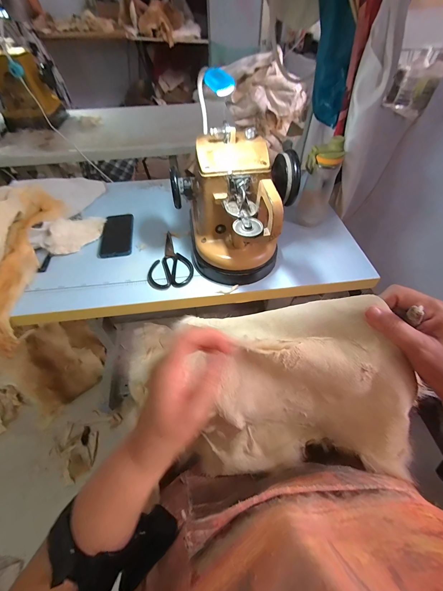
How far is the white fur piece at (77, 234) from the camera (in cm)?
64.5
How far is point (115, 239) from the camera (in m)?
0.652
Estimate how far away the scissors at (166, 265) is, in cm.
60.6
